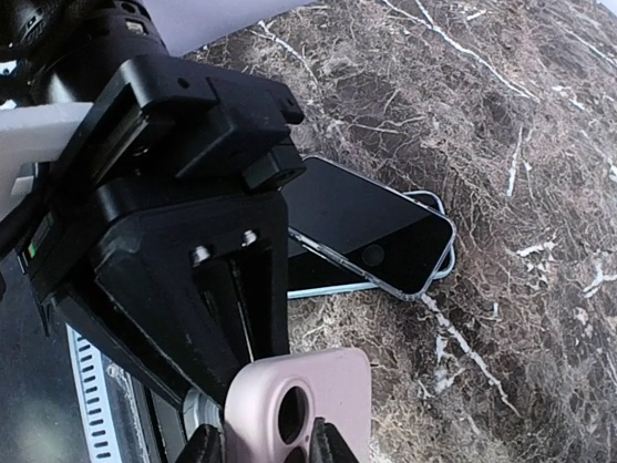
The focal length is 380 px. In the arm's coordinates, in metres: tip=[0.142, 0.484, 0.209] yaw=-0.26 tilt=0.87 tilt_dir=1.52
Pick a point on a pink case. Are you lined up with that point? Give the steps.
Pink case: at (332, 379)
Spot straight below the gripper: (330, 413)
Error right in the picture ~ 0.017 m
Error up in the picture ~ 0.017 m
Picture right, in the arm's axes = (cos(yaw), sin(yaw)) = (cos(-0.26), sin(-0.26)) = (0.966, -0.257)
Picture up, in the arm's axes = (-sin(yaw), cos(yaw)) = (0.257, 0.966)
Move = error right * picture right + error up * picture up = 0.017 * (0.966, -0.257) + 0.017 * (0.257, 0.966) = (0.021, 0.012) m
Target = tip + move = (0.142, 0.484) + (0.021, 0.012) = (0.163, 0.496) m
Distance to move = sqrt(0.021**2 + 0.012**2) = 0.024 m
Lined up (within 0.02 m)? 0.024 >= 0.02, so no
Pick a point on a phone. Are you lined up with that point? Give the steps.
Phone: at (355, 222)
Spot straight below the gripper: (330, 413)
Error right in the picture ~ 0.030 m
Error up in the picture ~ 0.145 m
Picture right, in the arm's axes = (cos(yaw), sin(yaw)) = (cos(-0.26), sin(-0.26)) = (0.966, -0.257)
Picture up, in the arm's axes = (-sin(yaw), cos(yaw)) = (0.257, 0.966)
Move = error right * picture right + error up * picture up = 0.030 * (0.966, -0.257) + 0.145 * (0.257, 0.966) = (0.066, 0.132) m
Target = tip + move = (0.142, 0.484) + (0.066, 0.132) = (0.208, 0.616) m
Distance to move = sqrt(0.066**2 + 0.132**2) = 0.148 m
Lined up (within 0.02 m)? 0.148 >= 0.02, so no
